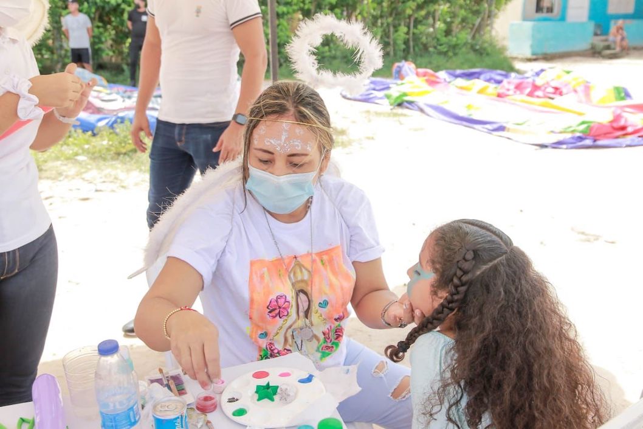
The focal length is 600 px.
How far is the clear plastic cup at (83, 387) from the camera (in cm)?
129.5
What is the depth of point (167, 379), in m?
1.418
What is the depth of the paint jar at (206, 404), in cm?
128.6
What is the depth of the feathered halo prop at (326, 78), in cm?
214.6
